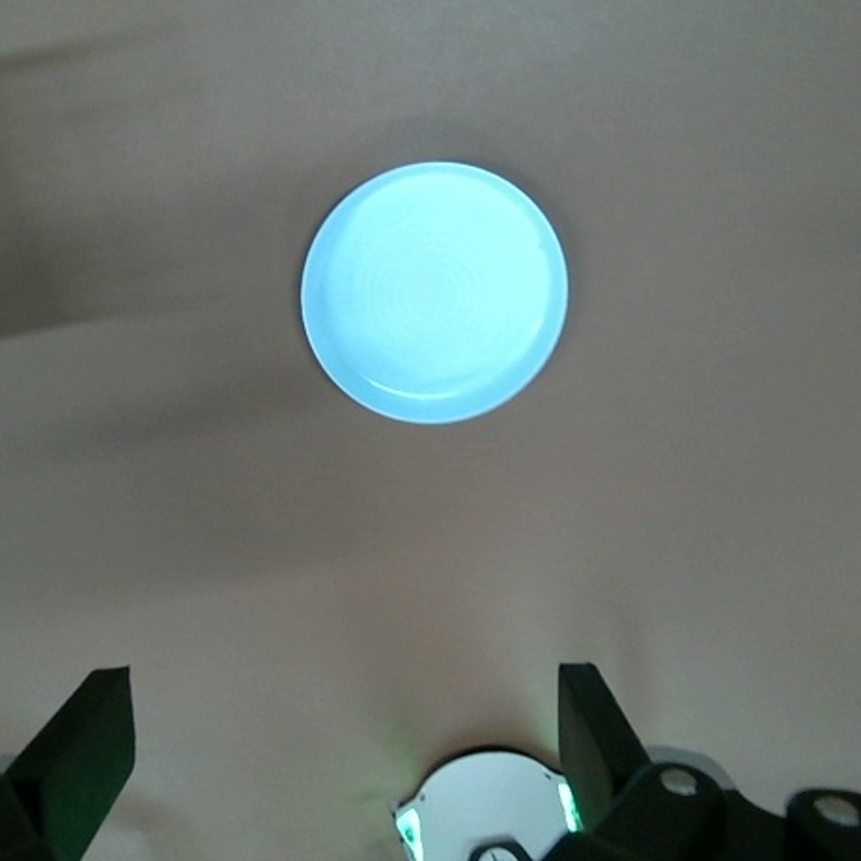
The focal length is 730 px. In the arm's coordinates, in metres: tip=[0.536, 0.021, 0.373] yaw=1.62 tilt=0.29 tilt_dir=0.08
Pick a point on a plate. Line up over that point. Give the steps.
Plate: pixel (436, 292)
Going straight down, the gripper lands at: (365, 287)
Gap right in the picture ≈ 0.050 m
Gap up in the picture ≈ -0.004 m
Picture right, in the arm's axes = (cos(yaw), sin(yaw)) = (cos(1.62), sin(1.62)) = (-0.049, 0.999)
Picture up, in the arm's axes = (-sin(yaw), cos(yaw)) = (-0.999, -0.049)
Move = gap right × picture right + gap up × picture up = 0.050 × (-0.049, 0.999) + (-0.004) × (-0.999, -0.049) = (0.002, 0.050) m
Target = tip + move = (0.536, 0.021) + (0.002, 0.050) = (0.538, 0.071) m
Distance to move = √(0.002² + 0.050²) = 0.050 m
Already lined up (within 0.02 m)? 0.050 ≥ 0.02, so no
